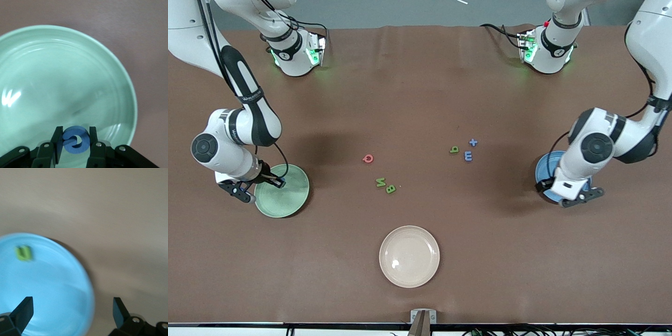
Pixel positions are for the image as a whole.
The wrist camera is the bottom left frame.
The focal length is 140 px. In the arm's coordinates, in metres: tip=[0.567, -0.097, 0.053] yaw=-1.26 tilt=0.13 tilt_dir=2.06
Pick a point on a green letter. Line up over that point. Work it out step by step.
Green letter: at (23, 253)
Going straight down, the gripper lands at: (78, 290)
Gap right in the picture ≈ -0.087 m
Gap up in the picture ≈ 0.058 m
Picture right, in the arm's axes = (cos(yaw), sin(yaw)) = (cos(-1.26), sin(-1.26)) = (0.306, -0.952)
Picture up, in the arm's axes = (-sin(yaw), cos(yaw)) = (0.952, 0.306)
Move = gap right * picture right + gap up * picture up = -0.087 * (0.306, -0.952) + 0.058 * (0.952, 0.306) = (0.029, 0.101) m
New position = tip + move = (0.567, -0.097) + (0.029, 0.101) = (0.596, 0.004) m
Distance to move = sqrt(0.029^2 + 0.101^2) = 0.105 m
Lined up before moving (within 0.02 m)? 0.105 >= 0.02, so no
